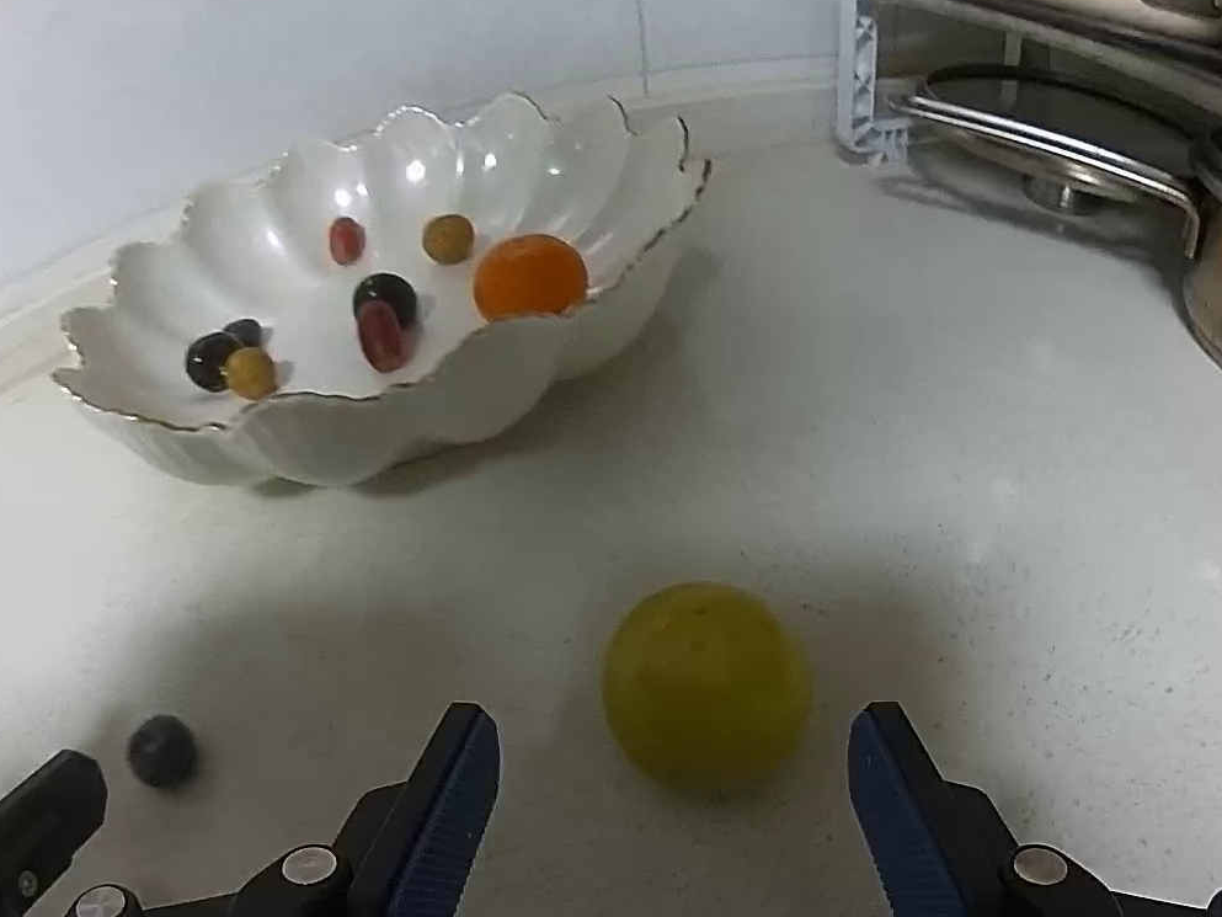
the yellow-green round fruit at <706, 686> grasp width: 5 cm
nearest to cam (the yellow-green round fruit at <706, 686>|the white scalloped bowl at <467, 419>): the yellow-green round fruit
camera depth of the rack at <1145, 51>: 24 cm
the small dark blueberry at <161, 751> z-depth: 17 cm
straight-line distance the white scalloped bowl at <467, 419> to the yellow-green round fruit at <706, 686>: 12 cm
